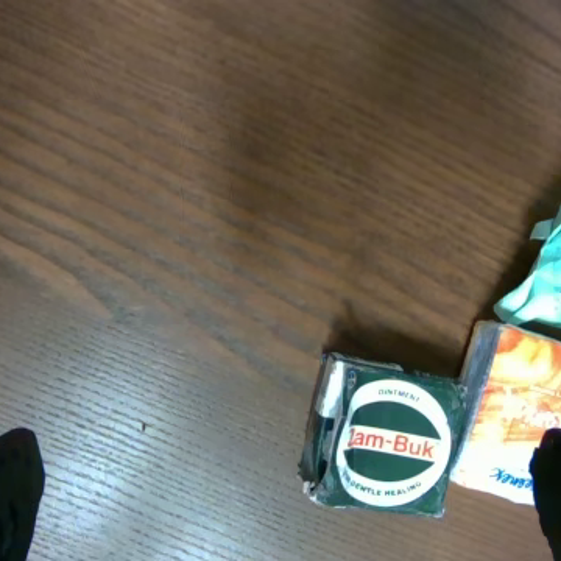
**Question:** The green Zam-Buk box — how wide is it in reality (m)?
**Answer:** Around 0.065 m, I'd say.

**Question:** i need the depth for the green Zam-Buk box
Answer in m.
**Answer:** 0.215 m.

